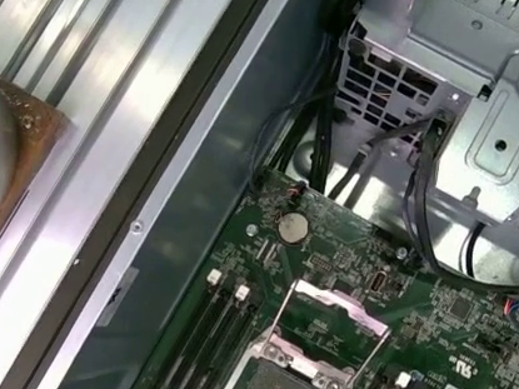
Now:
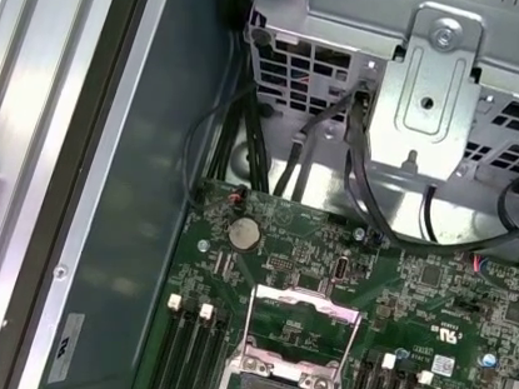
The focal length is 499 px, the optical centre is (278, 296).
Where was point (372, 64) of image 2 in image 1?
[456, 96]
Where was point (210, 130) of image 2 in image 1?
[283, 123]
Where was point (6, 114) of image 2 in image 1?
[91, 66]
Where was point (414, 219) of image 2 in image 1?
[455, 251]
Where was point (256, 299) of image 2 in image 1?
[294, 292]
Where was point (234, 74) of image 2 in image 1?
[316, 75]
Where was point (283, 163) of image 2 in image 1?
[343, 169]
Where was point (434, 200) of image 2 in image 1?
[480, 238]
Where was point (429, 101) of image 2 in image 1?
[503, 144]
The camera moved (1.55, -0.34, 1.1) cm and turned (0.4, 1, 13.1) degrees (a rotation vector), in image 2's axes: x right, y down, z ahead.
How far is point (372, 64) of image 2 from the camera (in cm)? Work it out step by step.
In image 1: (456, 96)
Lens distortion: small
With the camera's turn undone = (456, 96) rotated by (-0.4, -1, -13.1) degrees = (397, 67)
Disparity in x = 397 - 372 = 25 px
Pixels from centre = 397 - 278 = 119 px
Depth = (focal length * move right - pixels from centre * move ahead) / disparity = (499 * 1.55 - 119 * 1.1) / 25 = (773.45 - 130.9) / 25 = 642.55 / 25 = 25.7 cm
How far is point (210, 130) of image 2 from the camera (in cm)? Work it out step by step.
In image 1: (283, 123)
Lens distortion: small
With the camera's turn undone = (283, 123) rotated by (-0.4, -1, -13.1) degrees = (235, 131)
Disparity in x = 235 - 210 = 25 px
Pixels from centre = 235 - 278 = -43 px
Depth = (focal length * move right - pixels from centre * move ahead) / disparity = (499 * 1.55 - (-43) * 1.1) / 25 = (773.45 - (-47.3)) / 25 = 820.75 / 25 = 32.8 cm
